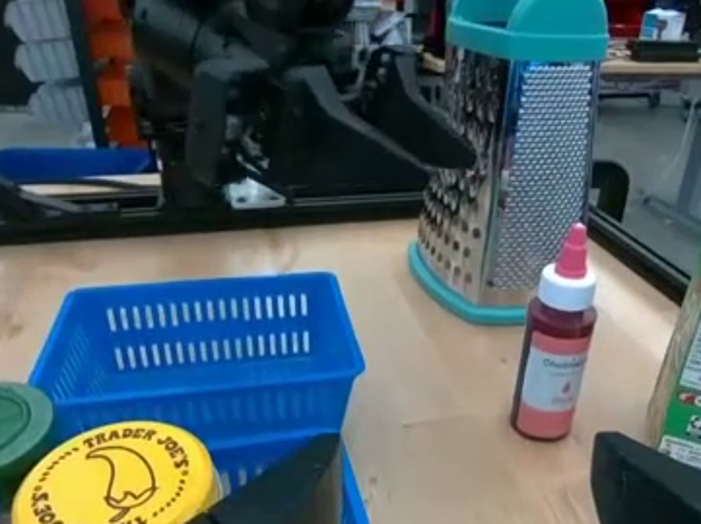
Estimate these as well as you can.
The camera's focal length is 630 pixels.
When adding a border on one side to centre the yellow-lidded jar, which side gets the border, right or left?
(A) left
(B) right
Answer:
(A)
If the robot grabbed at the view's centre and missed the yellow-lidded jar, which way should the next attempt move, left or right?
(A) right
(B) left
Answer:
(B)
